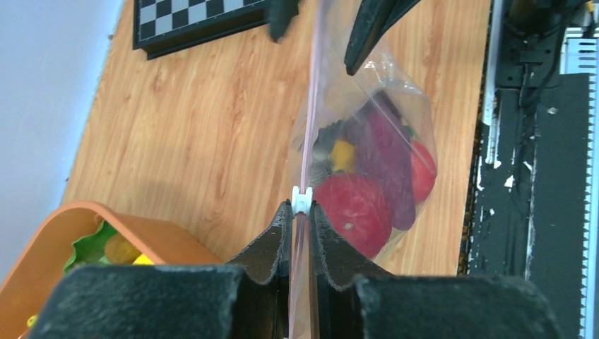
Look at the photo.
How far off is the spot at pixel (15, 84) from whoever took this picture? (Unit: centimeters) The depth of the spot at pixel (15, 84) is 51.7 centimeters.
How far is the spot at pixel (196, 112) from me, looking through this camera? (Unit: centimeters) The z-distance from the camera to the spot at pixel (196, 112) is 54.3 centimeters.
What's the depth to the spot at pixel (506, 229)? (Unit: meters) Seen from the camera, the spot at pixel (506, 229) lies at a depth of 0.377 meters.
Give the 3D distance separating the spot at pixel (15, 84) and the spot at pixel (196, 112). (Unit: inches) The spot at pixel (196, 112) lies at a distance from the spot at pixel (15, 84) of about 12.0 inches.
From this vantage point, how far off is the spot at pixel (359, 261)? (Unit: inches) The spot at pixel (359, 261) is at a depth of 3.1 inches.
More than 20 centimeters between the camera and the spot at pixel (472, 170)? Yes.
